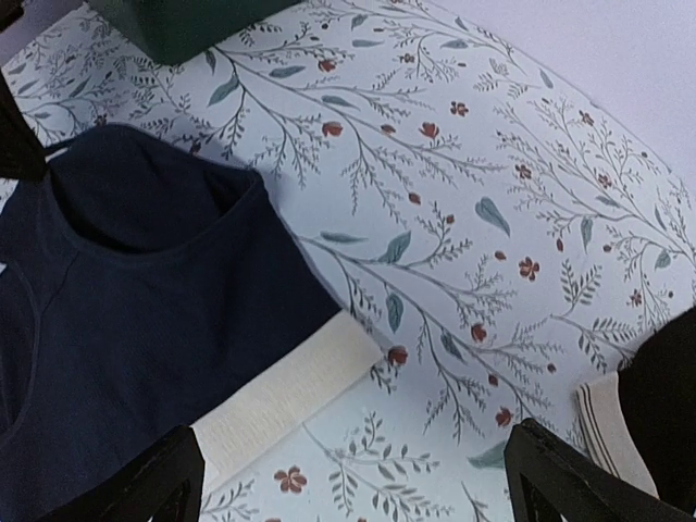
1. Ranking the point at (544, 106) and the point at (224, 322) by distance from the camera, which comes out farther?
The point at (544, 106).
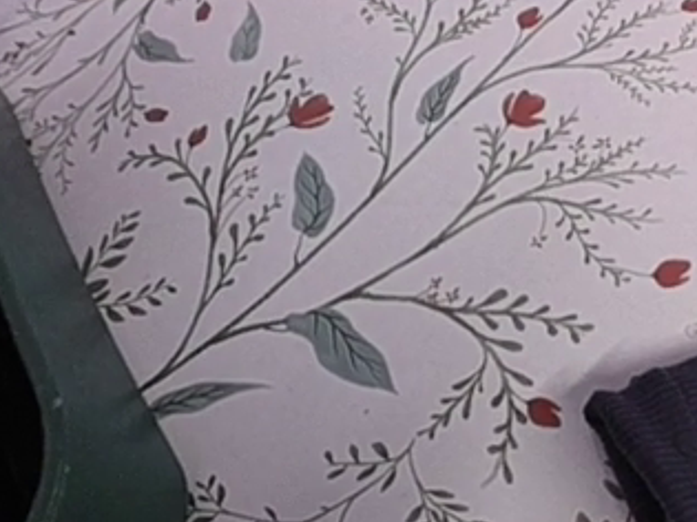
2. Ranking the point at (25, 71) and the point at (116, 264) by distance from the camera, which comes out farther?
The point at (25, 71).
